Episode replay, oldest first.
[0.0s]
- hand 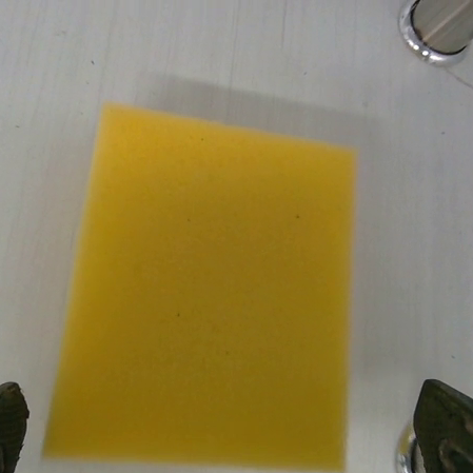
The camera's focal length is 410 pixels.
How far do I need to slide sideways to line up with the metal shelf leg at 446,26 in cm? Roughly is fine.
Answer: right: 8 cm
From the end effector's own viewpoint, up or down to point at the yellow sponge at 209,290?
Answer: up
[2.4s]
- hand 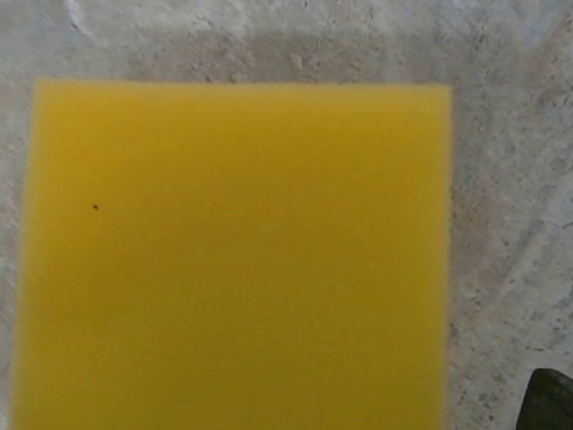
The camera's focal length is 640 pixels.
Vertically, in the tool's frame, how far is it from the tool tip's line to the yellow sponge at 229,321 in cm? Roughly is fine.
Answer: up: 1 cm
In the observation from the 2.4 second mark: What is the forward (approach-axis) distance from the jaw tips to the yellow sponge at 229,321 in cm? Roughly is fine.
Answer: approx. 1 cm
